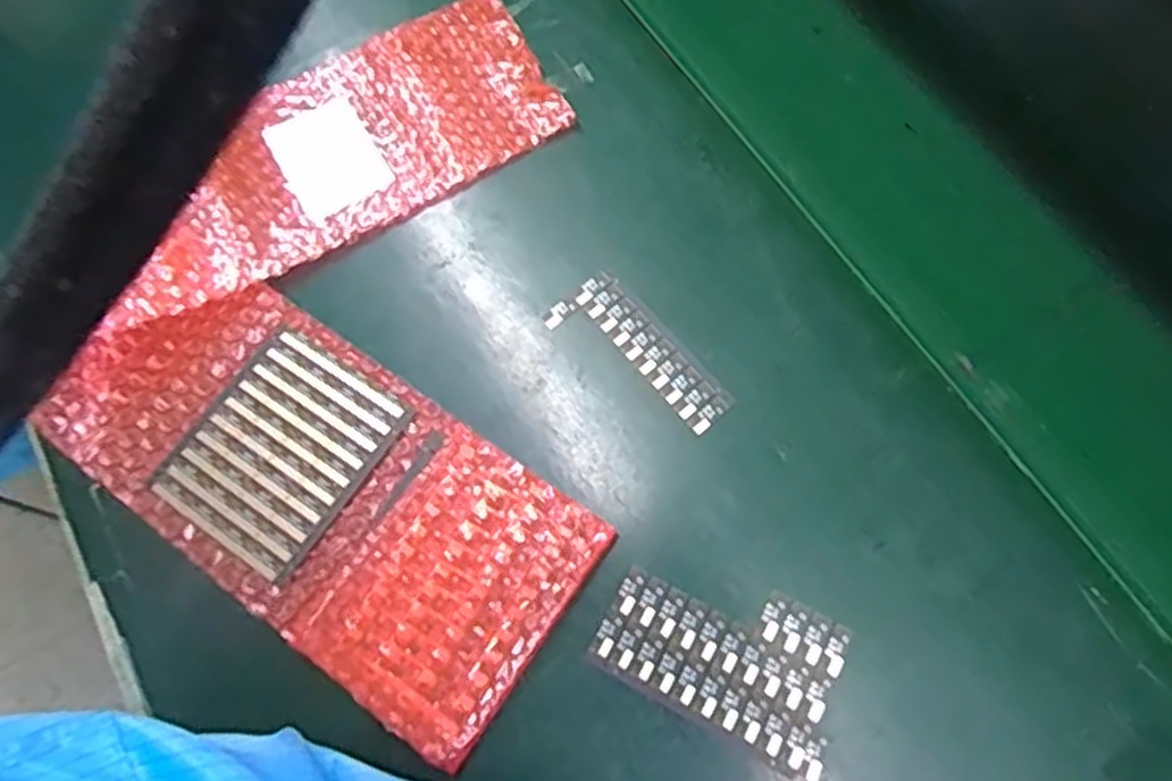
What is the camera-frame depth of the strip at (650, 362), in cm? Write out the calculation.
Opposite edges: (569, 296), (709, 429)
Real span parallel to the image plane ≈ 9.6 cm
Span in pixels = √((709 − 569)² + (429 − 296)²) = 193 px
Focal length ≈ 830 px
Distance = focal length × real span / span in pixels = 830 × 9.6 / 193 = 41.3 cm
